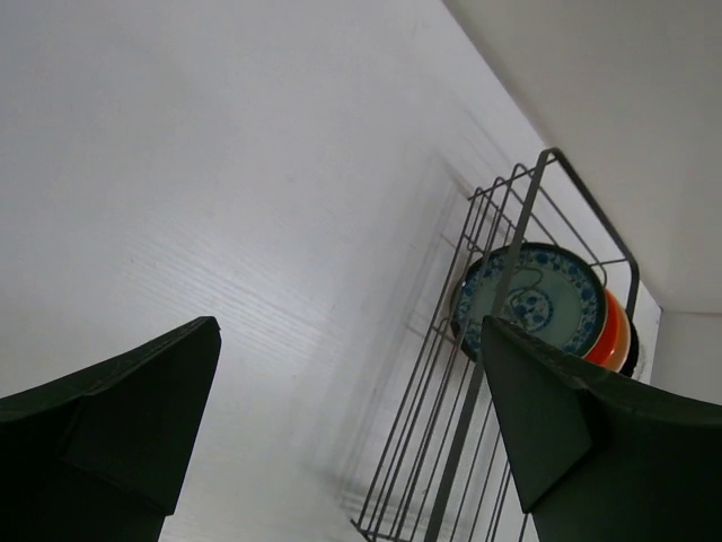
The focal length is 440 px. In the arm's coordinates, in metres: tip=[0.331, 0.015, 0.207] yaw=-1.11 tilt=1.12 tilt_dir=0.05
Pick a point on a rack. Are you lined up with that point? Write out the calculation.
Rack: at (455, 456)
Where the gripper would land if lowered straight down: (174, 320)
Gap right in the picture ≈ 0.169 m
Gap up in the picture ≈ -0.102 m
Picture right, in the arm's axes = (cos(yaw), sin(yaw)) = (cos(-1.11), sin(-1.11)) = (0.445, -0.896)
Picture up, in the arm's axes = (-sin(yaw), cos(yaw)) = (0.896, 0.445)
Move = gap right * picture right + gap up * picture up = 0.169 * (0.445, -0.896) + (-0.102) * (0.896, 0.445) = (-0.016, -0.197) m
Goal = tip + move = (0.331, 0.015) + (-0.016, -0.197) = (0.315, -0.182) m
Length of the move = sqrt((-0.016)^2 + (-0.197)^2) = 0.198 m
Lined up (within 0.02 m)? 0.198 >= 0.02, so no
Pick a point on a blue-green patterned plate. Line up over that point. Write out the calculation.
Blue-green patterned plate: at (555, 299)
Where the gripper would land if lowered straight down: (174, 320)
Gap right in the picture ≈ 0.347 m
Gap up in the picture ≈ 0.015 m
Picture right, in the arm's axes = (cos(yaw), sin(yaw)) = (cos(-1.11), sin(-1.11)) = (0.445, -0.896)
Picture up, in the arm's axes = (-sin(yaw), cos(yaw)) = (0.896, 0.445)
Move = gap right * picture right + gap up * picture up = 0.347 * (0.445, -0.896) + 0.015 * (0.896, 0.445) = (0.168, -0.304) m
Goal = tip + move = (0.331, 0.015) + (0.168, -0.304) = (0.499, -0.289) m
Length of the move = sqrt(0.168^2 + (-0.304)^2) = 0.347 m
Lined up before moving (within 0.02 m)? 0.347 >= 0.02, so no
